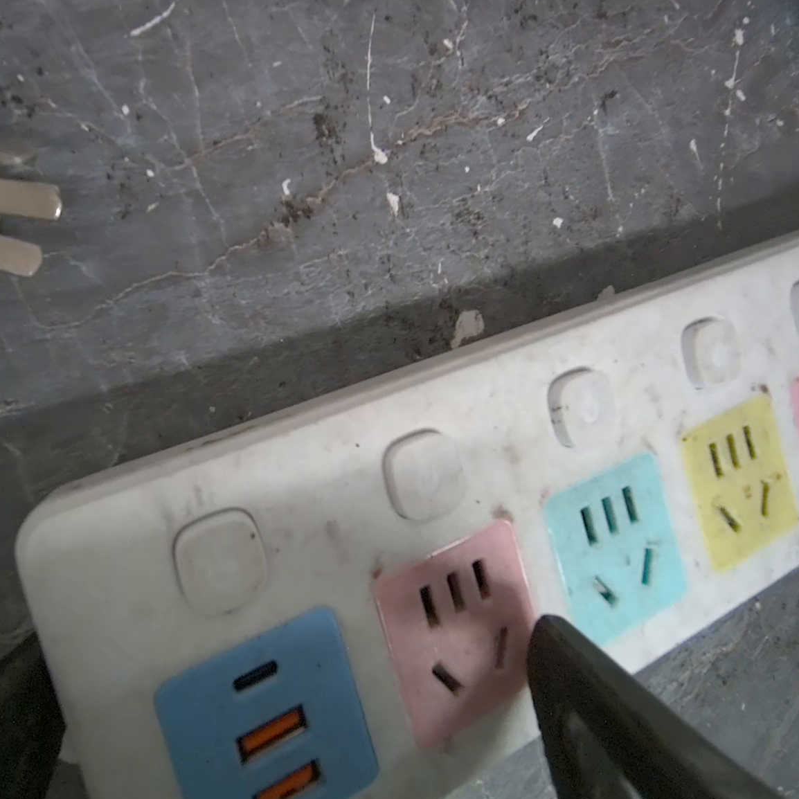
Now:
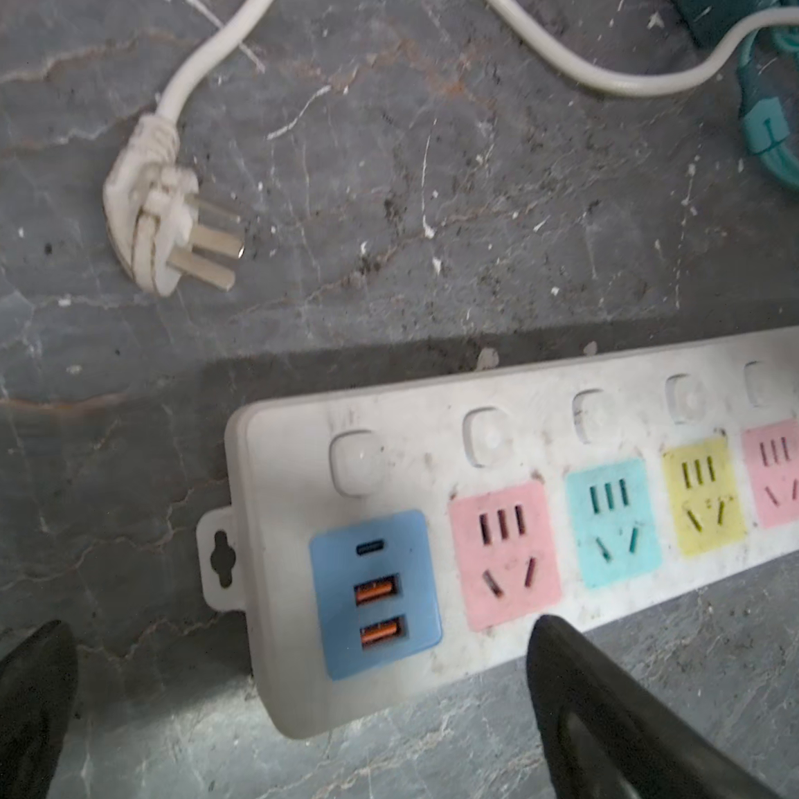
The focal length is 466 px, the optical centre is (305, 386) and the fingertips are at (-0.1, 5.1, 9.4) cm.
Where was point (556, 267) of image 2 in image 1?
[559, 189]
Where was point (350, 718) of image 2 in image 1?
out of view
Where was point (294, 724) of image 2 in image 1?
out of view
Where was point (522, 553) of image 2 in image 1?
[488, 625]
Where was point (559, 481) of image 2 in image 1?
[536, 512]
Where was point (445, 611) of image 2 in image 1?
[379, 735]
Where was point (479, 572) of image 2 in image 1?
[426, 668]
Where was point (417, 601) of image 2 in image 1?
[335, 733]
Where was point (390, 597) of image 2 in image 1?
[295, 735]
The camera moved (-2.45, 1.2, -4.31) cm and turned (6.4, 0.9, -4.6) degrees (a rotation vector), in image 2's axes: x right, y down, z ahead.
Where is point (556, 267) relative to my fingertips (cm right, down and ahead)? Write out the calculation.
In image 1: (559, 189)
Lens distortion: small
With the camera's turn undone = (559, 189) rotated by (-6.4, -0.9, 4.6) degrees = (553, 269)
Shift in x = 553 - 556 = -3 px, too small to triangulate
Depth ~ 19.2 cm
Right of the camera ~ 10.4 cm
Down from the camera ~ -4.6 cm
Offset = (right, down, depth) - fingertips = (10.4, -4.6, 19.2) - (-0.1, 5.1, 9.4) = (10.5, -9.7, 9.8) cm
Between the fingers? no
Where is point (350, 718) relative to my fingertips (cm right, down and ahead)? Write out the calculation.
In image 1: out of view, so can't triangulate
Depth ~ 11.5 cm
Right of the camera ~ 1.1 cm
Down from the camera ~ 7.7 cm
Offset = (right, down, depth) - fingertips = (1.1, 7.7, 11.5) - (-0.1, 5.1, 9.4) = (1.2, 2.6, 2.1) cm
Between the fingers? no
